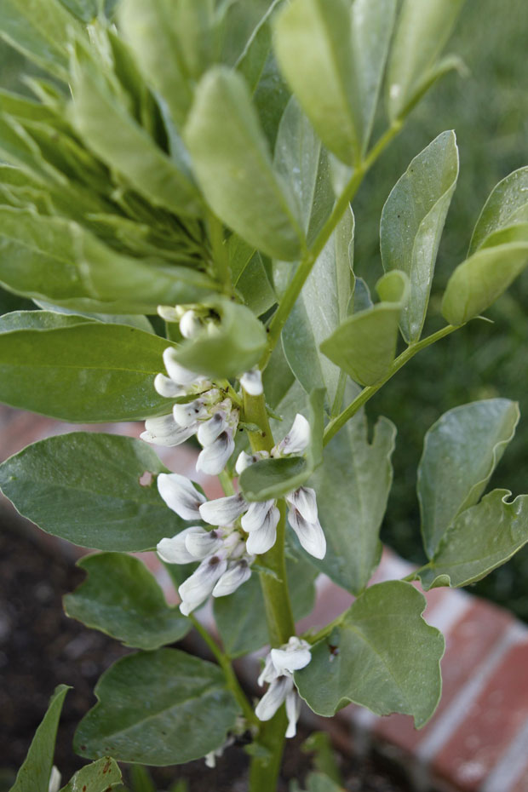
### how far between the plant leaf at <419, 225> and the green stem at <322, 242>
6.1 centimetres

### How far should the jaws open to grab the oval green leaf at <158, 710>?
Around 4.2 centimetres, I'd say.

### real length of the plant leaf at <419, 225>?
Somewhere around 6.7 centimetres.

### Who's closer to the camera, the thick plant stem at <375, 387> or the oval green leaf at <158, 710>?
Looks like the thick plant stem.

### What is the distance between the oval green leaf at <158, 710> and the thick plant stem at <375, 387>, measured point to point?
I'd say 16.9 centimetres.

